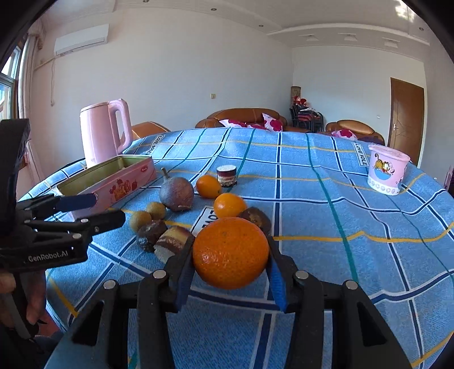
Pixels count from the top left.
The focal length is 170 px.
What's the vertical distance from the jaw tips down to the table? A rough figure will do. 3 centimeters
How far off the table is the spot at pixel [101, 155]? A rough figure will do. 4 centimeters
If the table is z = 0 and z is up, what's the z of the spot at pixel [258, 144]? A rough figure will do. 2 centimeters
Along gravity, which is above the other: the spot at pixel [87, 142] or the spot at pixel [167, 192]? the spot at pixel [87, 142]
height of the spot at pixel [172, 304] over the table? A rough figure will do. 6 centimeters
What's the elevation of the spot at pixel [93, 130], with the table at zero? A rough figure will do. 13 centimeters
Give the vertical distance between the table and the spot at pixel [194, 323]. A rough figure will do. 0 centimeters
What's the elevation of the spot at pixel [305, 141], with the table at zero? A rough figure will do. 4 centimeters
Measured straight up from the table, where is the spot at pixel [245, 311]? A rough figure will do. 0 centimeters
